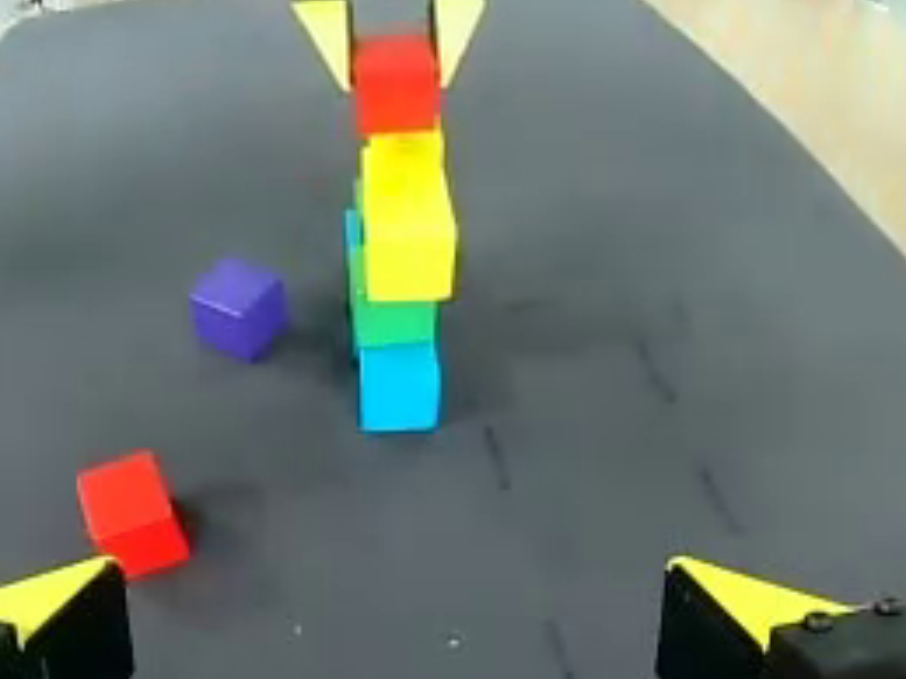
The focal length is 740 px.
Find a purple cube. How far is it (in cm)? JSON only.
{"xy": [239, 302], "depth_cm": 31.0}
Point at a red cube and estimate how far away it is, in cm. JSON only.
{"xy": [124, 495], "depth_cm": 23.5}
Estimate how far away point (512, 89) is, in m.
0.54
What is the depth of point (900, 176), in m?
2.03
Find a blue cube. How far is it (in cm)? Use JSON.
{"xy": [404, 386], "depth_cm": 28.8}
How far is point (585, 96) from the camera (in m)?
0.53
